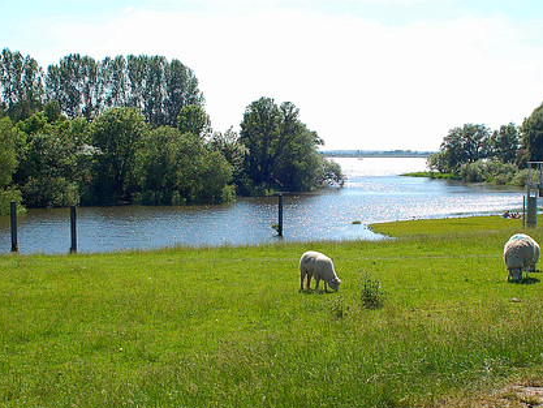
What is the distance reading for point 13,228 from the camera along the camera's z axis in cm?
3599

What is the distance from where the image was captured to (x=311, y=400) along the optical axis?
7136mm

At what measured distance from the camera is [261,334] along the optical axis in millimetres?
11263

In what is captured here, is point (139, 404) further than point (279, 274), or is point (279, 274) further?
point (279, 274)

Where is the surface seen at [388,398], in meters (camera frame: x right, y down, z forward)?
(1.39, 2.30, 7.34)

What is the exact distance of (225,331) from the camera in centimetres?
1207

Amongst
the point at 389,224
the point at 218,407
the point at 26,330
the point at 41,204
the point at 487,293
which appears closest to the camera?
the point at 218,407

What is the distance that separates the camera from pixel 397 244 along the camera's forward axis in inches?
1175

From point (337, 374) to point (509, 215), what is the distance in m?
53.1

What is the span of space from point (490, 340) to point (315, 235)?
3911 centimetres

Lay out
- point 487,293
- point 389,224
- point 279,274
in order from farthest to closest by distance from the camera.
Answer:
point 389,224 → point 279,274 → point 487,293

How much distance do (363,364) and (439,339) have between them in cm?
179

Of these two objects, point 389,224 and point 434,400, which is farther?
point 389,224

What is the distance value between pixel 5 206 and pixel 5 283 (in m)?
55.4

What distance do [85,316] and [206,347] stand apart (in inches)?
166

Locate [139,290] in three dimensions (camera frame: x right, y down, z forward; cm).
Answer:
(-354, 232, 1709)

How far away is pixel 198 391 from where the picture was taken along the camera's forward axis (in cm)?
779

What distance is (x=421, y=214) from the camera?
7027 centimetres

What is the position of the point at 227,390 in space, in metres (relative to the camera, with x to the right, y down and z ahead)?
(-0.54, 2.31, 7.78)

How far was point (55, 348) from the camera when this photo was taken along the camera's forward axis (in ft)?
36.9

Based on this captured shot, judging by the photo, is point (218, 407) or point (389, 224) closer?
point (218, 407)

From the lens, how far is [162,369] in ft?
29.5

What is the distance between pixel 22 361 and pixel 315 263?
8247 mm
